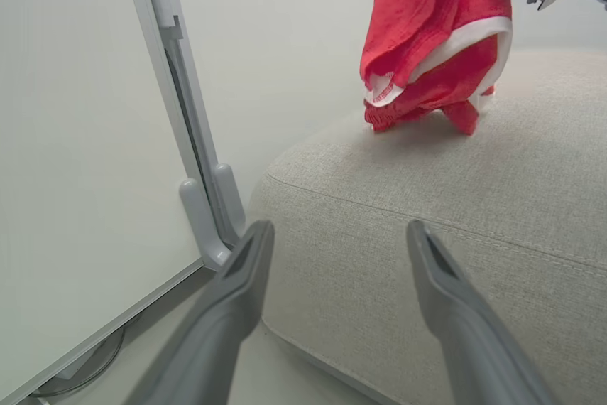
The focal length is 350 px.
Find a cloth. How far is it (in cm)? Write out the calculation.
Pixel: (437, 45)
Endpoints: (365, 43), (509, 49)
Size in pixels = √((509 - 365)² + (49 - 43)²) = 144 px
Actual size ≈ 13.0 cm
Distance = focal length × actual size / size in pixels = 350 × 13.0 / 144 = 31.6 cm
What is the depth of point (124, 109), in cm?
50.7
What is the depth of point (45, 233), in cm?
45.2
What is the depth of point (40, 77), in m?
0.412
